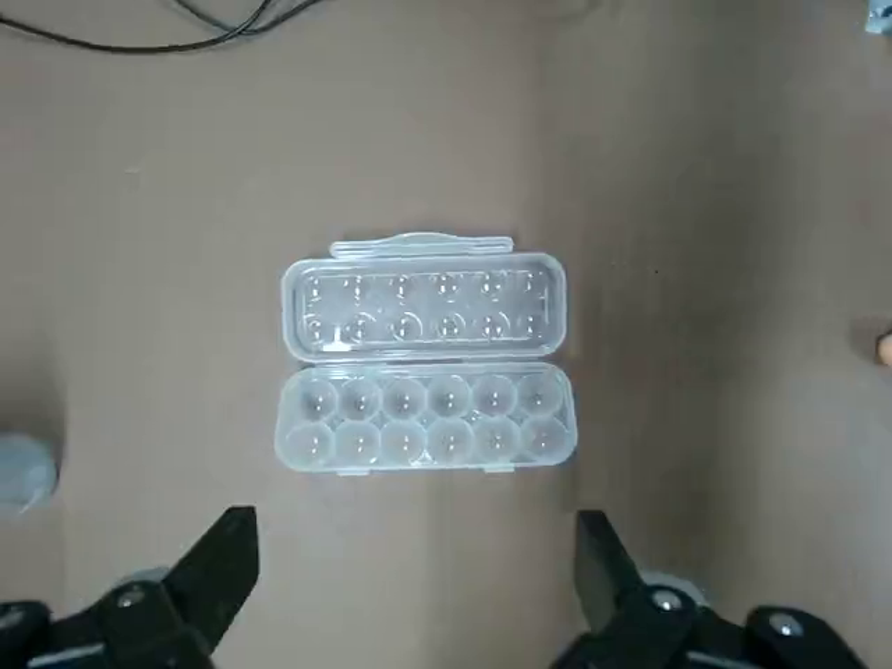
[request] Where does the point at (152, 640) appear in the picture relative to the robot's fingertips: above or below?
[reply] Below
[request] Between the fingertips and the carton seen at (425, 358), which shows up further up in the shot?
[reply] The carton seen at (425, 358)
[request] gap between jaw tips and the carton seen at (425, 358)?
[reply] Approximately 43.6 cm
